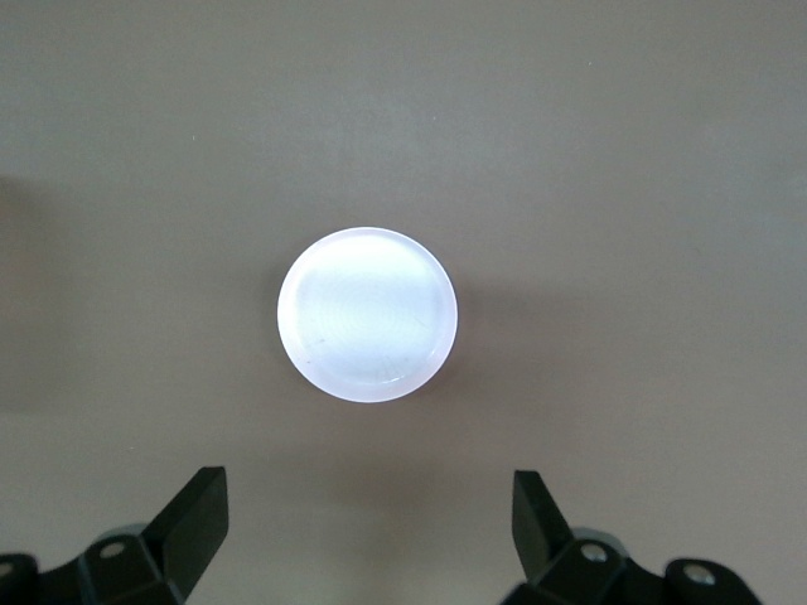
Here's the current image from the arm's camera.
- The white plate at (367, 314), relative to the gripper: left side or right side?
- left
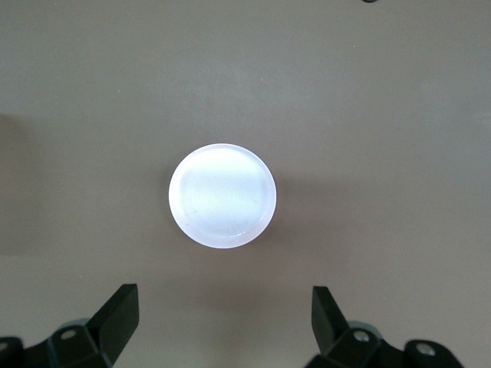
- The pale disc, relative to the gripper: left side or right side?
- left
